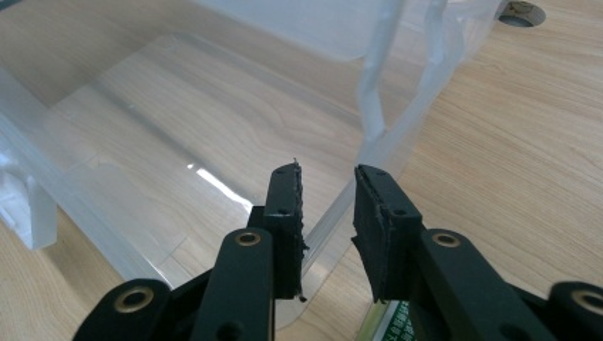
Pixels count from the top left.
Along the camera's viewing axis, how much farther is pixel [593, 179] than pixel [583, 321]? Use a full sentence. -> Pixel [593, 179] is farther from the camera than pixel [583, 321] by 163 mm.
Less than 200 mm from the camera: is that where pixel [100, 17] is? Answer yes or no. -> No
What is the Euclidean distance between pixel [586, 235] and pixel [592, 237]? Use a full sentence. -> The straight-line distance between pixel [586, 235] and pixel [592, 237] is 3 mm.
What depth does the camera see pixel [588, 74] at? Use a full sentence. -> The camera depth at pixel [588, 74] is 268 mm.
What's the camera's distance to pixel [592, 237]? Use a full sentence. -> By my estimate, pixel [592, 237] is 192 mm from the camera.
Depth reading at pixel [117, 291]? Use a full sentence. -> Looking through the camera, pixel [117, 291] is about 58 mm away.
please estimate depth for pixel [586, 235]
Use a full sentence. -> The camera depth at pixel [586, 235] is 193 mm.
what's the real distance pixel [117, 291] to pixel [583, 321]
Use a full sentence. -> The distance of pixel [117, 291] from pixel [583, 321] is about 81 mm.
